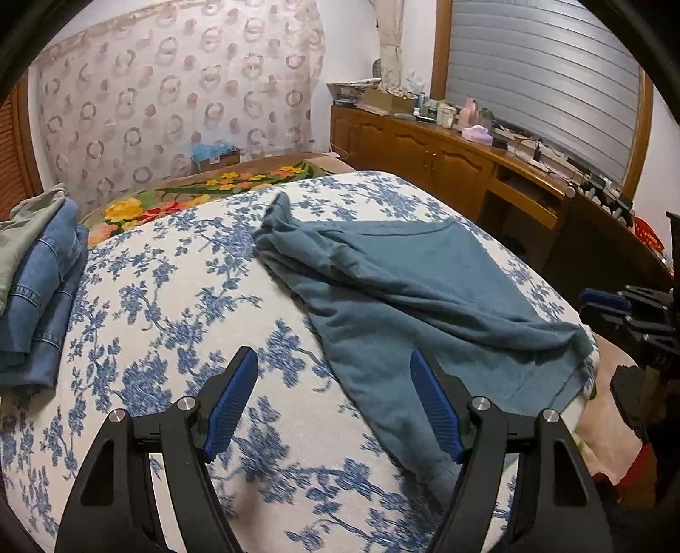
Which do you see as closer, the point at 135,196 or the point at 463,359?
the point at 463,359

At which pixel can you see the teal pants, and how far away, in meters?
(408, 293), 0.181 meters

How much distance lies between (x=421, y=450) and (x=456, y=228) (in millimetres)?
275

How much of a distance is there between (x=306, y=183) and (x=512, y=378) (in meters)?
0.375

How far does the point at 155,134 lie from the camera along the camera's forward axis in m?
1.275

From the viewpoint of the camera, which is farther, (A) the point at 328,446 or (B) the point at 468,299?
(B) the point at 468,299

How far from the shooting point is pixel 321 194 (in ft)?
1.200

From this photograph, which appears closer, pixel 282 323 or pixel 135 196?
pixel 282 323

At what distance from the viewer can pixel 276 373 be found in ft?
0.554

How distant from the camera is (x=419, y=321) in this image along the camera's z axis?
0.178 m

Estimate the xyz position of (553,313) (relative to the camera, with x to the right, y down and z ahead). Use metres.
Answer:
(0.247, 0.029, 0.216)

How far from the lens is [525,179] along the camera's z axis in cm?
94.6

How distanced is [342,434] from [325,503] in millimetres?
46

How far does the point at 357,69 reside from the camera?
165.5 cm

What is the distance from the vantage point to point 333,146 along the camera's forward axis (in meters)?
2.005

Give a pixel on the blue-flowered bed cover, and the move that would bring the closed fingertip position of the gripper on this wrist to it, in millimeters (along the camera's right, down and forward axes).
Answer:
(179,306), offset (-135, -18, 74)

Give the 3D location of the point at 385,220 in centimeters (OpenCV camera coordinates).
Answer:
(6.6, -8.4, 32.1)

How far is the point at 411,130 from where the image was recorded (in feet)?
4.319

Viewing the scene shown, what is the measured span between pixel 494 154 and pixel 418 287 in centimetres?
125.0
